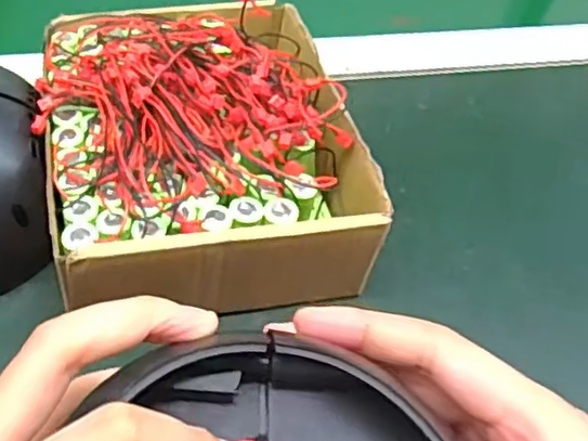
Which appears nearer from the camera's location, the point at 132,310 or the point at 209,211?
the point at 132,310

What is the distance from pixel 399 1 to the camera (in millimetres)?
988

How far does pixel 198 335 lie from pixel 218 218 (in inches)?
3.18

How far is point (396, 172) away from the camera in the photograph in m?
0.367

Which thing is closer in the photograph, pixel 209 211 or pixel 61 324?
pixel 61 324

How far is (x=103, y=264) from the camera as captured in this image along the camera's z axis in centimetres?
24.3

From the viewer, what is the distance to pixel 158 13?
345 mm

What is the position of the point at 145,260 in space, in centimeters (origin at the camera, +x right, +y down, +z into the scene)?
(-5.7, 1.5, 25.0)

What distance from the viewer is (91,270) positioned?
241mm

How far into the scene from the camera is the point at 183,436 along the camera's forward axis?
163 mm

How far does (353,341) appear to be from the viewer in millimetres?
207

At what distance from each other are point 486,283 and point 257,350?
0.582ft

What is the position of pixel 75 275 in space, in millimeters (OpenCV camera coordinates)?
(-80, 20, 238)

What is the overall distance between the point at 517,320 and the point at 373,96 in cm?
14.8

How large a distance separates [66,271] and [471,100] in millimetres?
274

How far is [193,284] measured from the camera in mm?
264

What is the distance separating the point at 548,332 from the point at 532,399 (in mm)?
150

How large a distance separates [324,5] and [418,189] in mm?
682

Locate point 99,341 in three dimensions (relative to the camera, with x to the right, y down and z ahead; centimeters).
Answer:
(-5.2, 3.2, 17.5)

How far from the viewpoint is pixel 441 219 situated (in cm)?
35.2
